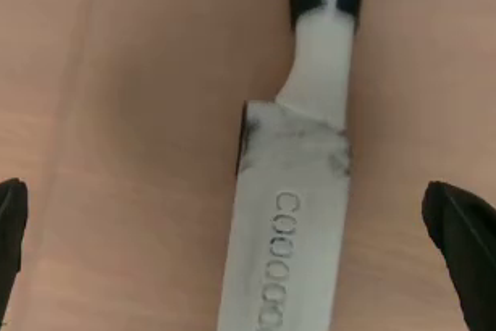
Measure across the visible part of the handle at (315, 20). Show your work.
Actual size ≈ 2.7 cm
Edge pixels: (293, 19), (356, 24)
Size in pixels = sqrt((356 - 293)^2 + (24 - 19)^2) = 63 px
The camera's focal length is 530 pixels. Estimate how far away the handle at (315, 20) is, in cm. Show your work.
Distance = focal length * actual size / size in pixels = 530 * 2.7 / 63 = 22.7 cm
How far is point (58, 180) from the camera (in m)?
0.240
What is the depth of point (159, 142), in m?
0.239
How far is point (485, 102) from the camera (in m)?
0.228
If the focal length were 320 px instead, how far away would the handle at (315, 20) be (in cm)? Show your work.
Distance = focal length * actual size / size in pixels = 320 * 2.7 / 63 = 13.7 cm
